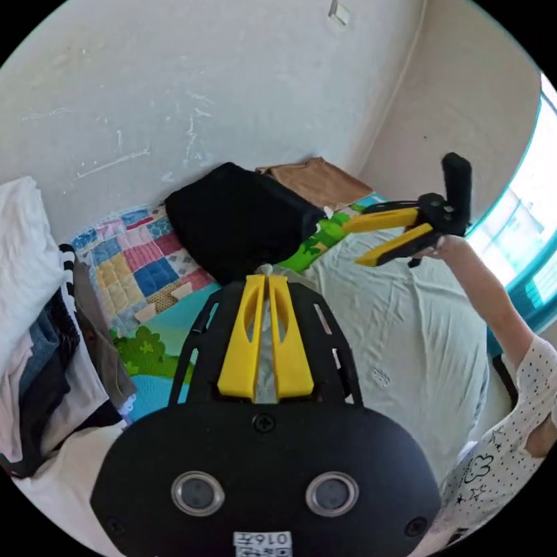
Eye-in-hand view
Which is the closer of the two, the point at (415, 367) or the point at (427, 186)? Answer: The point at (415, 367) is the nearer one.
Which is the closer of the two, the point at (416, 168) or the point at (245, 389)? Answer: The point at (245, 389) is the nearer one.
Which is the closer of the two, the point at (329, 293) or the point at (274, 115)? Answer: The point at (329, 293) is the nearer one.
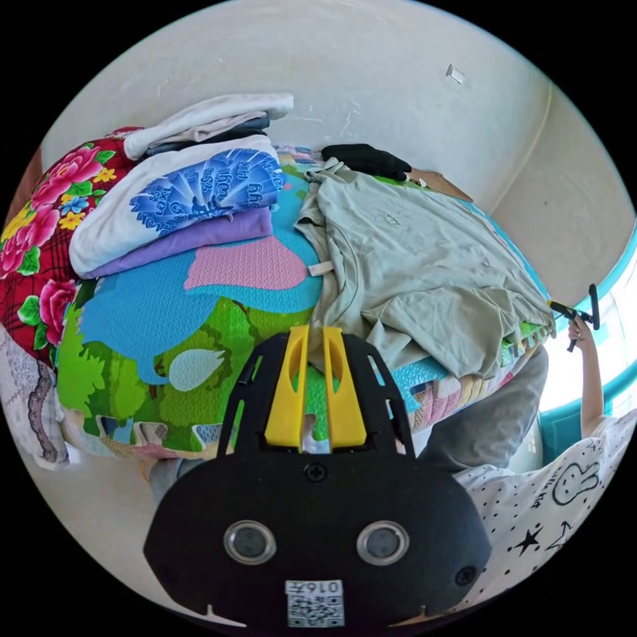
Which is the closer of the two, the point at (166, 221) or the point at (478, 357)? Answer: The point at (166, 221) is the nearer one.
Which is the closer of the two, the point at (272, 190) or the point at (482, 249)? Answer: The point at (272, 190) is the nearer one.
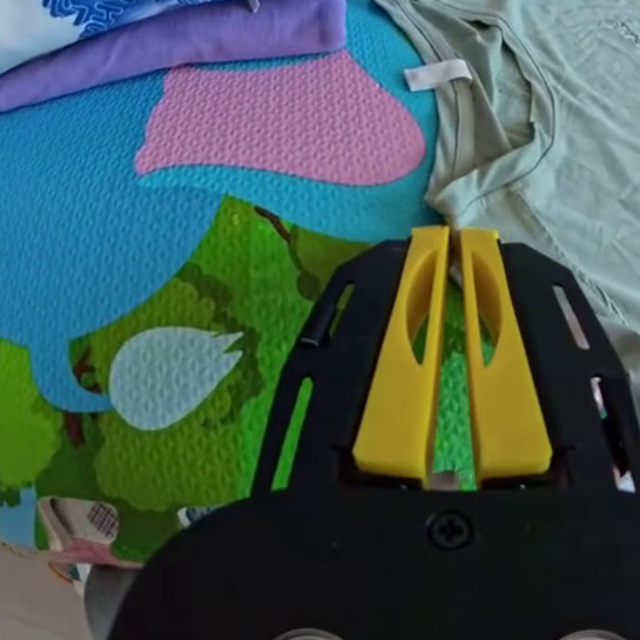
Which is the closer of the two, the point at (493, 479) or the point at (215, 263)? Answer: The point at (493, 479) is the nearer one.
Which is the closer of the two, the point at (559, 452) or the point at (288, 147)? Answer: The point at (559, 452) is the nearer one.
